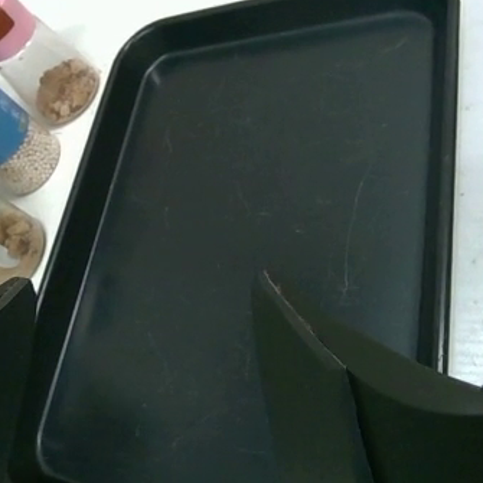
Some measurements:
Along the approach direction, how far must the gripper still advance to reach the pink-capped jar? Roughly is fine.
29 centimetres
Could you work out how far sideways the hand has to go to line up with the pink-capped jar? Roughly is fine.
left 8 centimetres
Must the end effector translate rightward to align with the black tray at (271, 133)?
yes
